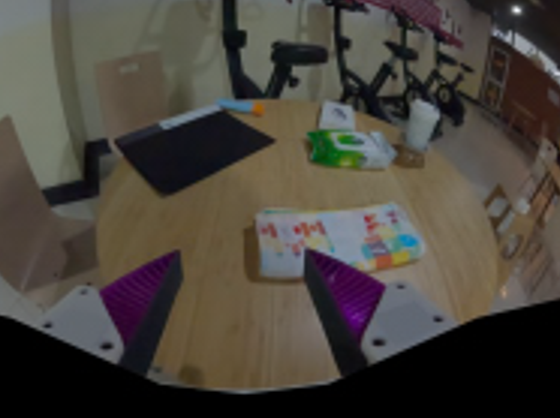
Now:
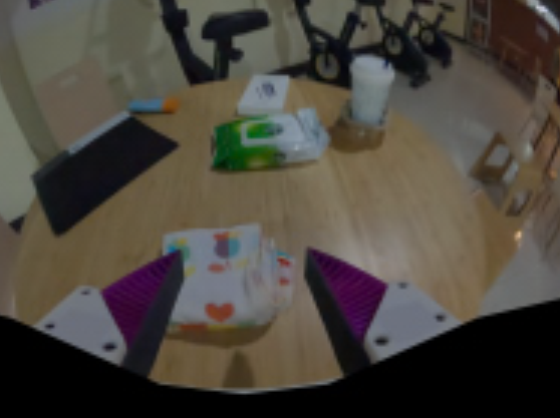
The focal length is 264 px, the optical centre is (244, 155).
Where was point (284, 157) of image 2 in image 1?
[366, 162]
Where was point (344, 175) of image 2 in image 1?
[404, 182]
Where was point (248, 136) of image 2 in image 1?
[339, 142]
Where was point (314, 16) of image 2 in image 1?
[350, 61]
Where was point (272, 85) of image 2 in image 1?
[342, 111]
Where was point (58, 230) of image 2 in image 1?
[163, 190]
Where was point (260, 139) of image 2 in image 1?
[349, 146]
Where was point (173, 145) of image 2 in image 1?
[270, 140]
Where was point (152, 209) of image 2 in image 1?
[266, 183]
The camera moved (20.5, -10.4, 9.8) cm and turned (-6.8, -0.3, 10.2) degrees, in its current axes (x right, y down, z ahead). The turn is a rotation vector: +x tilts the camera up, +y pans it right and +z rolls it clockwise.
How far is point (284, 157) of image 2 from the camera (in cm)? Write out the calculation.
Match in image 1: (366, 162)
Lens distortion: too large to triangulate
Estimated depth ~ 46.0 cm
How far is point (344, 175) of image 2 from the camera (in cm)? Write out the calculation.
Match in image 1: (404, 182)
Lens distortion: too large to triangulate
Estimated depth ~ 43.8 cm
